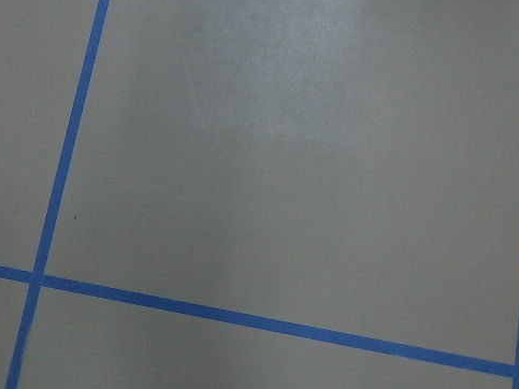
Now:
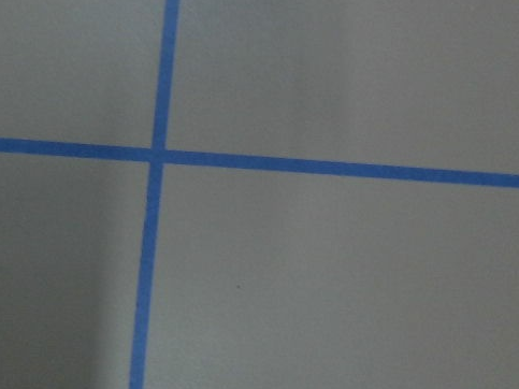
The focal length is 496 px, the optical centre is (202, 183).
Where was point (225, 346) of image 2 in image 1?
out of view
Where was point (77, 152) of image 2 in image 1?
[451, 362]
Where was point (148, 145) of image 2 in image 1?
[515, 364]
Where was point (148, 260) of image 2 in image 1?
out of view
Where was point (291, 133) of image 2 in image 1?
out of view
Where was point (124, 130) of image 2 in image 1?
[493, 347]
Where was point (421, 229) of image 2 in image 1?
out of view
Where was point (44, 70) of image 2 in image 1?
[425, 286]
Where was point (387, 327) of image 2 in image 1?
out of view
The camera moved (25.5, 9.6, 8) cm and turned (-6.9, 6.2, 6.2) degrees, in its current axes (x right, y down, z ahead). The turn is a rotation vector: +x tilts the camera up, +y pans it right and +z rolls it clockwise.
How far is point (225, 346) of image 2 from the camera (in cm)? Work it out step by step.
Match in image 1: out of view, so can't triangulate
Depth ~ 35.1 cm
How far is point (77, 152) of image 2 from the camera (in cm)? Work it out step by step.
Match in image 1: (451, 362)
Lens distortion: small
Without the rotation = (451, 362) rotated by (6.9, -6.2, -6.2) degrees = (394, 268)
Shift in x = 394 - 77 = 317 px
Pixels from centre = 394 - 202 = 192 px
Depth = (focal length * move right - pixels from centre * move ahead) / shift = (496 * 25.5 - 192 * 8) / 317 = (12648 - 1536) / 317 = 11112 / 317 = 35.1 cm
